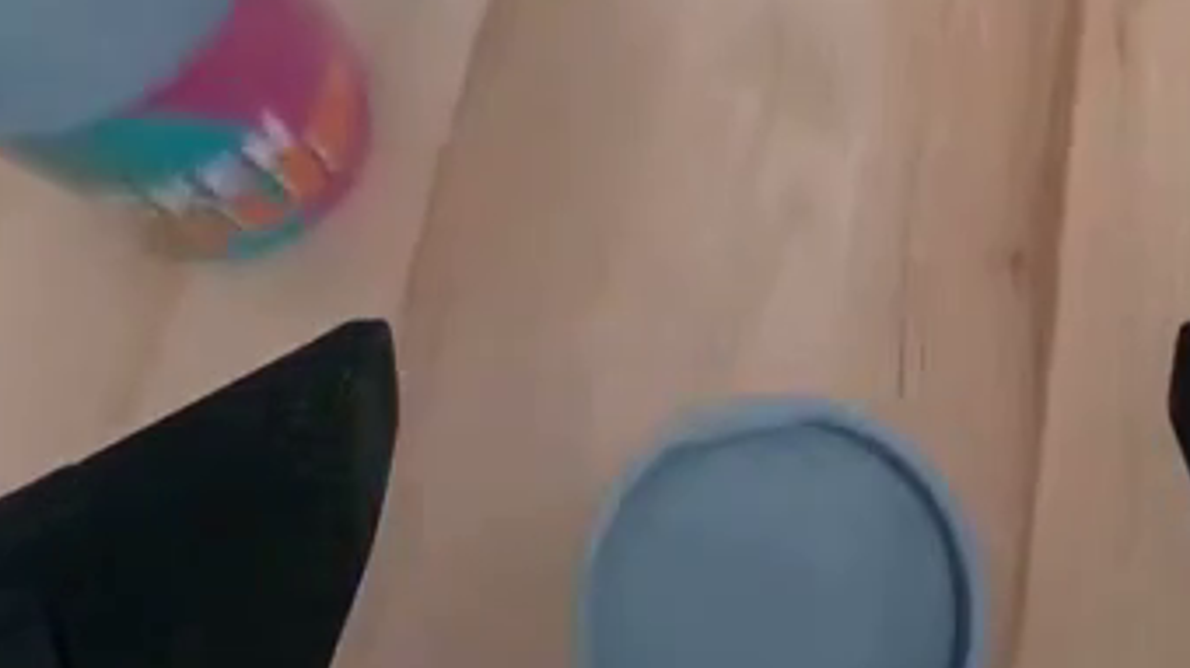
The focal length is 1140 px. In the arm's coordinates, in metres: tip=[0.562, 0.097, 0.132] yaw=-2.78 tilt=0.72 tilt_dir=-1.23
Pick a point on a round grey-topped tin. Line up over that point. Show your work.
Round grey-topped tin: at (785, 575)
Spot straight below the gripper: (751, 457)
Gap right in the picture ≈ 0.006 m
Gap up in the picture ≈ -0.018 m
Picture right, in the arm's axes = (cos(yaw), sin(yaw)) = (cos(-2.78), sin(-2.78)) = (-0.935, -0.354)
Picture up, in the arm's axes = (-sin(yaw), cos(yaw)) = (0.354, -0.935)
Move = gap right · picture right + gap up · picture up = 0.006 · (-0.935, -0.354) + (-0.018) · (0.354, -0.935) = (-0.012, 0.015) m
New position = tip + move = (0.562, 0.097) + (-0.012, 0.015) = (0.550, 0.112) m
Distance to move = √((-0.012)² + 0.015²) = 0.019 m
Lined up before moving (within 0.02 m)? 0.019 < 0.02, so yes
